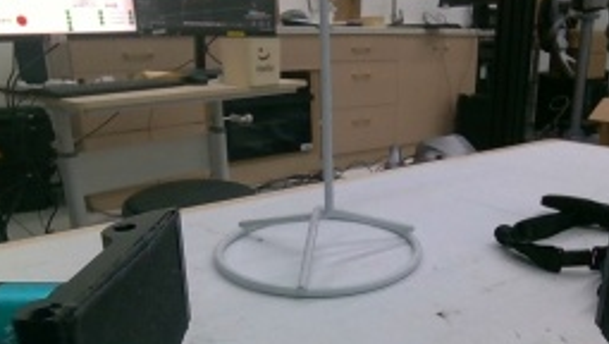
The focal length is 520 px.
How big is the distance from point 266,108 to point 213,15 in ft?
3.047

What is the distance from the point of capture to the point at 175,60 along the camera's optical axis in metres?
2.587

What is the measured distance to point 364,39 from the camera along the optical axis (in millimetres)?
2962

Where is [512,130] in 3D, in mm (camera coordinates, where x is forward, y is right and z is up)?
(1541, 630, 126)

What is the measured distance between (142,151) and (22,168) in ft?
3.048

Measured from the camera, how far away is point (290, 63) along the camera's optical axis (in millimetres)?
2666

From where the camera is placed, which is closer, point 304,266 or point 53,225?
point 304,266

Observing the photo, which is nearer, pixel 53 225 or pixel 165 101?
pixel 165 101

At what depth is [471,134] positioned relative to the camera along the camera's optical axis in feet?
10.613

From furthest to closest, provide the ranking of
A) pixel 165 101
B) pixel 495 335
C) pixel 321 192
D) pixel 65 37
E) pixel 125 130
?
1. pixel 125 130
2. pixel 65 37
3. pixel 165 101
4. pixel 321 192
5. pixel 495 335

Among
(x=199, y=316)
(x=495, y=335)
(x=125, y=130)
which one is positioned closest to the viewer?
(x=495, y=335)

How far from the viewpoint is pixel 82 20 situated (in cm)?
165.7

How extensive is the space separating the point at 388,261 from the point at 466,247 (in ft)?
0.199

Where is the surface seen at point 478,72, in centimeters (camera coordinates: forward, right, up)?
(347.1, 117.8, 66.4)

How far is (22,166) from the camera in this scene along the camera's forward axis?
247.6 cm

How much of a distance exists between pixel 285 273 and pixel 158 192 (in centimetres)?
105.3

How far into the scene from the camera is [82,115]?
2.486m

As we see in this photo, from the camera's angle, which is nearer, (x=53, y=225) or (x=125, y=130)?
(x=53, y=225)

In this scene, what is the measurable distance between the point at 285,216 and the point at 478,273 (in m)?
0.162

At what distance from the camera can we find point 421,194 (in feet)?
1.528

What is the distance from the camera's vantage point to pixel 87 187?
5.920 feet

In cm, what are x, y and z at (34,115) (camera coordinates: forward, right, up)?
(244.9, -121.0, 24.7)

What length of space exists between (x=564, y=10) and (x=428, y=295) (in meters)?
3.551
